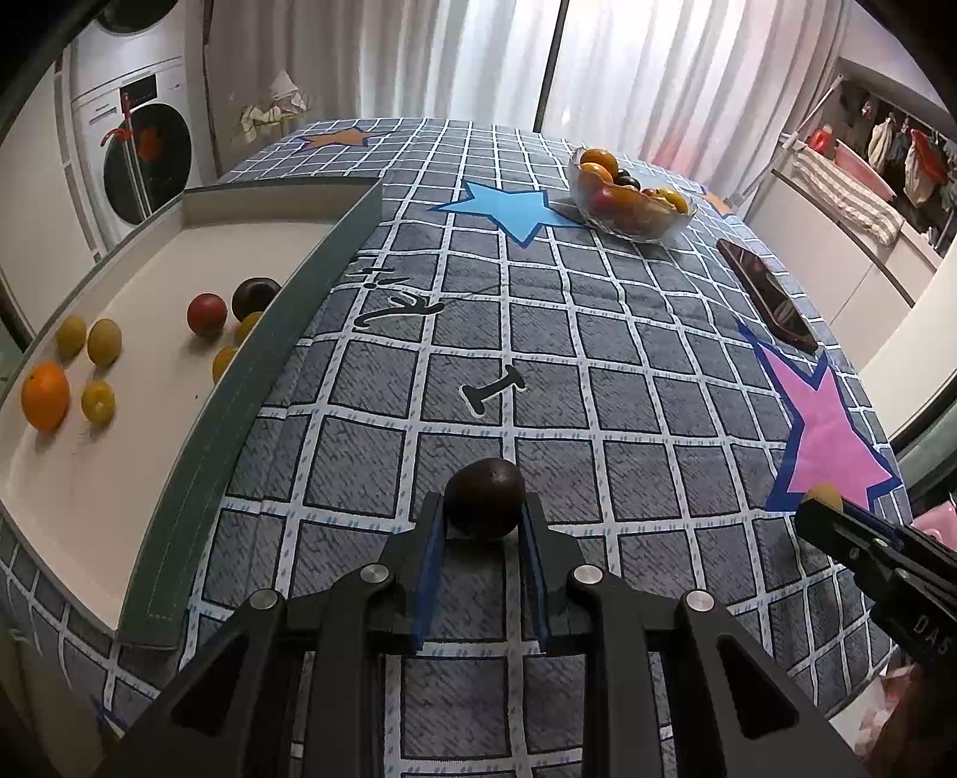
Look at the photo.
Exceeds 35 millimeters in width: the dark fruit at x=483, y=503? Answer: no
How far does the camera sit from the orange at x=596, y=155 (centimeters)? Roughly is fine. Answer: Looks like 27 centimeters.
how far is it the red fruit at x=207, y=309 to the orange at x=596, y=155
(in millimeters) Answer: They're about 331 millimeters apart.
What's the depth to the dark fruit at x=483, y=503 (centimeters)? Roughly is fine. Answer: The camera is 11 centimeters from the dark fruit at x=483, y=503.
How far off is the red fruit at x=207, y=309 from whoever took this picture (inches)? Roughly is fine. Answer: It's roughly 6 inches from the lens.
